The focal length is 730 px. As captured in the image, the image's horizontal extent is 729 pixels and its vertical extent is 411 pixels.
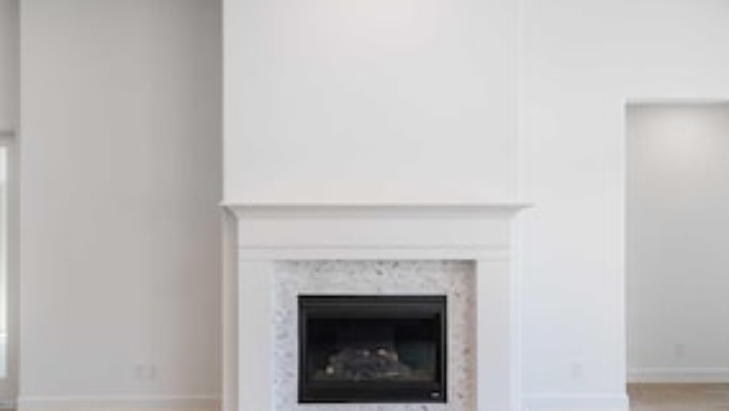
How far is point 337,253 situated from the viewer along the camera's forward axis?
475 centimetres

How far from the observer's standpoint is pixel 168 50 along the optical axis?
5540 mm

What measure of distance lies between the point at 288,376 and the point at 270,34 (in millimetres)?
2241

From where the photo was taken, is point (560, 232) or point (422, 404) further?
point (560, 232)

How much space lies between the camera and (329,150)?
4865 millimetres

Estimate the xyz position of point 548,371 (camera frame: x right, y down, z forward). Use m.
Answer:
(1.35, 1.26, 5.56)

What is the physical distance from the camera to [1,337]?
5.53 m

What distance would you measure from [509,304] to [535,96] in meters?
1.72

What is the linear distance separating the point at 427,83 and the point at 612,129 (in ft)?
5.53

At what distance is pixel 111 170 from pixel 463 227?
262 cm

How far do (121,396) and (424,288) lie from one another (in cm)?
240

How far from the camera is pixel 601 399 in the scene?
5.54 meters

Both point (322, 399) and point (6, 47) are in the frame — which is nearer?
point (322, 399)

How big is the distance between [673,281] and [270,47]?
476 cm

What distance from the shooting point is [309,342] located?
483cm

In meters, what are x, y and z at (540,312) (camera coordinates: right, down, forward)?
(1.29, 0.81, 5.59)

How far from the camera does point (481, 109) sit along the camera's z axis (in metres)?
5.01

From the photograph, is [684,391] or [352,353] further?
[684,391]

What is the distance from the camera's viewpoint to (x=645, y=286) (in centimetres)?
739

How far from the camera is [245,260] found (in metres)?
4.70

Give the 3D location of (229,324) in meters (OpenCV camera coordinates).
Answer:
(-0.91, 0.80, 4.77)
